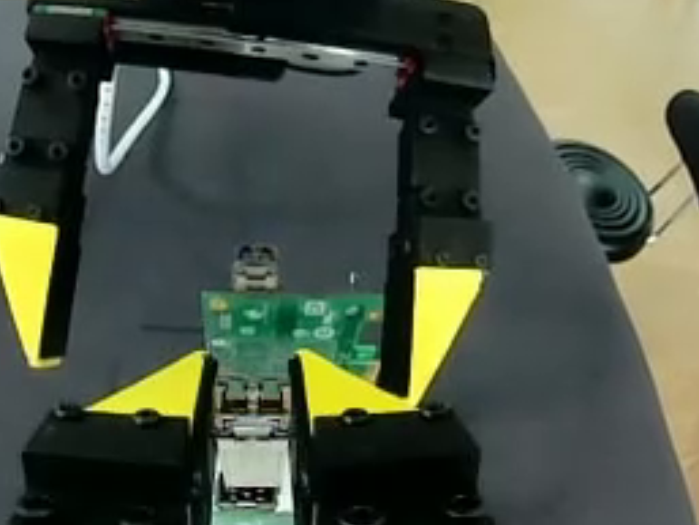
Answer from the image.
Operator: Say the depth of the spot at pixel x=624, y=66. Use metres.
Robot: About 2.189 metres from the camera.
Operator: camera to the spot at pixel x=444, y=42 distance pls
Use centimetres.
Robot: Approximately 15.0 centimetres.
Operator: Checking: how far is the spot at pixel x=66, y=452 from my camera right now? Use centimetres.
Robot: The spot at pixel x=66, y=452 sits about 7.3 centimetres away.
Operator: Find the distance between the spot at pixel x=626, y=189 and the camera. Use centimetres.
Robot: I'd say 109.2 centimetres.
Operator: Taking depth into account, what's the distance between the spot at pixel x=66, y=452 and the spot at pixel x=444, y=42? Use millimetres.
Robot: That's roughly 135 millimetres.
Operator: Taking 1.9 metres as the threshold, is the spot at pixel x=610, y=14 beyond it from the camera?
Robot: Yes
